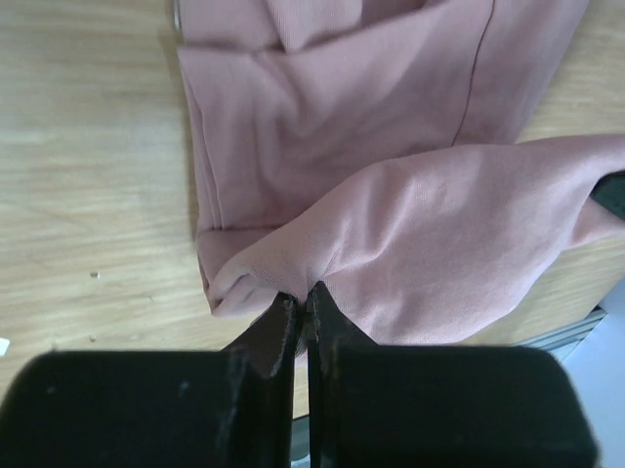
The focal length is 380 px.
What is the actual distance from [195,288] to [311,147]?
120 mm

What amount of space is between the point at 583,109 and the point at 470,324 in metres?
0.222

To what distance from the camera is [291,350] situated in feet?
0.253

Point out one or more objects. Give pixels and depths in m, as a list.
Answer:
- lifted cloth (459, 244): 0.180 m

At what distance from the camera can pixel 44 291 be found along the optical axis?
0.685 feet

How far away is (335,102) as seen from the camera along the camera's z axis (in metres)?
0.198

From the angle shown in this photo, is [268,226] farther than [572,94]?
No

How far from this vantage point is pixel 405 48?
7.57 inches

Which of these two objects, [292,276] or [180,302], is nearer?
[292,276]

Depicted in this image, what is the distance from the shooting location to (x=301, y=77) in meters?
0.183

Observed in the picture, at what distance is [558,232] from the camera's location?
0.626 ft

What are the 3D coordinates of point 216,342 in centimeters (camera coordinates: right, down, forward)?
(-7.5, 8.3, 29.6)

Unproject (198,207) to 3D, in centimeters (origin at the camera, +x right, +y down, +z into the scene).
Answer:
(-6.4, -1.6, 21.4)

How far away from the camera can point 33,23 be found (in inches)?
5.46

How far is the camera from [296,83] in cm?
18.4

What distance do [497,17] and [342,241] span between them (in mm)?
158

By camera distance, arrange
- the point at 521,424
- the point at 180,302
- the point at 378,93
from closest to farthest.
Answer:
the point at 521,424
the point at 378,93
the point at 180,302

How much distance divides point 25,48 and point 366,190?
0.141 metres
